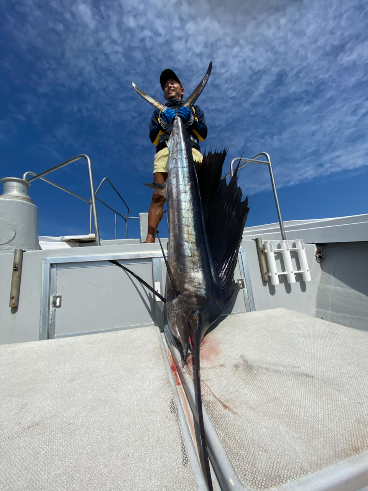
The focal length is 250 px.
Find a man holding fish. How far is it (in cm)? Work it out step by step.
Position in the image: (163, 136)
Edge pixels: (150, 242), (176, 74)
Size in the image = sqrt((176 - 150)^2 + (242 - 74)^2) = 170 px
Physical size ≈ 92.0 cm
Distance from the camera = focal length * physical size / size in the image = 250 * 92.0 / 170 = 135.3 cm
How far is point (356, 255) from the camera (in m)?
1.204
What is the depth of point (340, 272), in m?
1.250
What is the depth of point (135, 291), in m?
0.956
